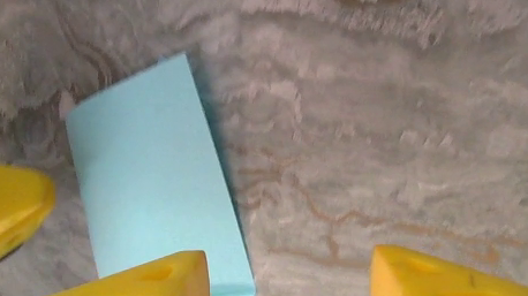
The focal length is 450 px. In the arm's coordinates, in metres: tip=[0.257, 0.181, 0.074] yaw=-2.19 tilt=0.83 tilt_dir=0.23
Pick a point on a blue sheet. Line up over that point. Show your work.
Blue sheet: at (151, 169)
Going straight down, the gripper lands at: (411, 221)
Gap right in the picture ≈ -0.129 m
Gap up in the picture ≈ 0.011 m
Picture right, in the arm's axes = (cos(yaw), sin(yaw)) = (cos(-2.19), sin(-2.19)) = (-0.580, -0.814)
Picture up, in the arm's axes = (-sin(yaw), cos(yaw)) = (0.814, -0.580)
Move = gap right × picture right + gap up × picture up = -0.129 × (-0.580, -0.814) + 0.011 × (0.814, -0.580) = (0.084, 0.099) m
New position = tip + move = (0.257, 0.181) + (0.084, 0.099) = (0.341, 0.280) m
Length of the move = √(0.084² + 0.099²) = 0.130 m
Lined up before the move (within 0.02 m)? 0.130 ≥ 0.02, so no
